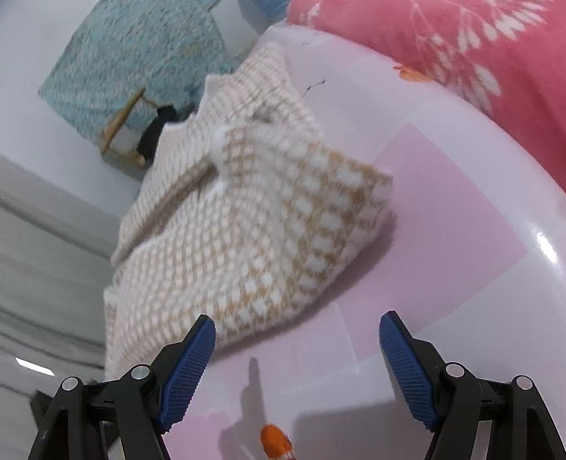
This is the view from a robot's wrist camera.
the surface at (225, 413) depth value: 16 centimetres
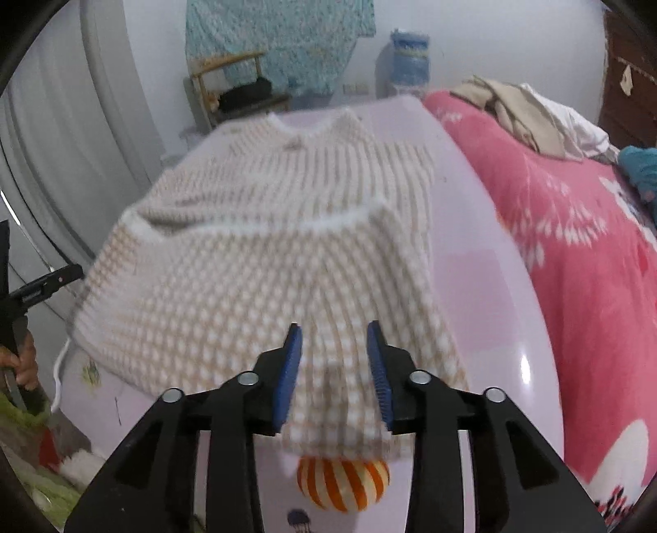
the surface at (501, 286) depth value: 18 centimetres
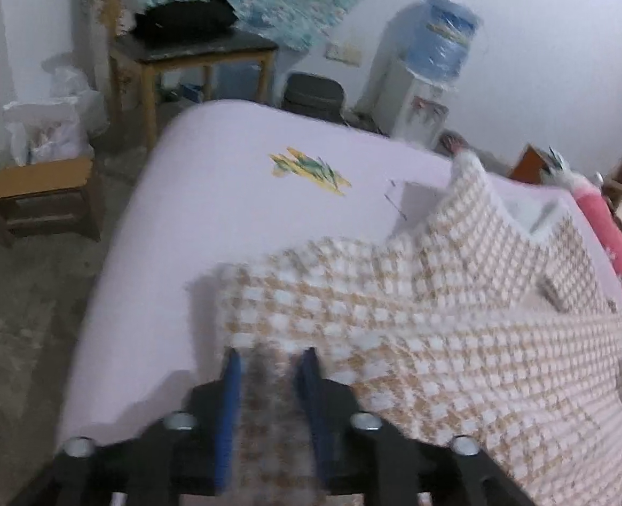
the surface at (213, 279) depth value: 17 centimetres
